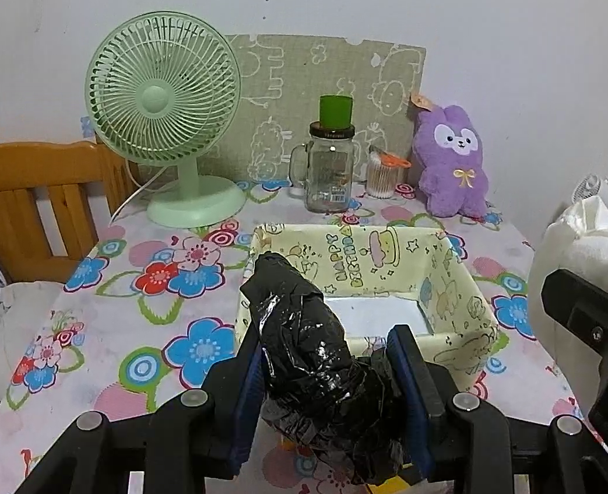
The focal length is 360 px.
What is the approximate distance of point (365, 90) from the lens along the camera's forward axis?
2.046 feet

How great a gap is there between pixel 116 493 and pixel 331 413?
6.1 cm

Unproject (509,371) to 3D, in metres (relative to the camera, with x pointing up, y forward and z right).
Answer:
(-0.132, 0.313, 0.212)

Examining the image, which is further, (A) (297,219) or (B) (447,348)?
(A) (297,219)

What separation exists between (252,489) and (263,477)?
0.013 meters

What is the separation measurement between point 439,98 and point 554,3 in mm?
380

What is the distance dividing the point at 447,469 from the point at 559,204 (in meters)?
0.979

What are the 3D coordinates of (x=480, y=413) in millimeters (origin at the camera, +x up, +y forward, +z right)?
(-37, 67, 39)

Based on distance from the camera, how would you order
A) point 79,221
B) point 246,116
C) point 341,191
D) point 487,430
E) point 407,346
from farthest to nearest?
point 79,221
point 246,116
point 341,191
point 407,346
point 487,430

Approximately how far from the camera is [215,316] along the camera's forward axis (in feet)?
1.263

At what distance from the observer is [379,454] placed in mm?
92

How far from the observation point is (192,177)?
570 millimetres

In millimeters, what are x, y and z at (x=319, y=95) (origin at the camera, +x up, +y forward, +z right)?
(281, 627, 26)

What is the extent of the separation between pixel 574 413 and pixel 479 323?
0.166 m

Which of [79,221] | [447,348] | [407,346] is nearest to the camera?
[407,346]

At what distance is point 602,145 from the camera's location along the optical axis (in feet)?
2.237

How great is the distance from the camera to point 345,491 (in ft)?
0.736

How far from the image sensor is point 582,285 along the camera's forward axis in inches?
3.81

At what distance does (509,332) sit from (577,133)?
0.657 meters

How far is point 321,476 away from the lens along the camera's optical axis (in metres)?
0.237

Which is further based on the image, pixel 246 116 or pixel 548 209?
pixel 548 209

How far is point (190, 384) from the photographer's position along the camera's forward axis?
1.004ft

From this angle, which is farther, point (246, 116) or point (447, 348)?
point (246, 116)
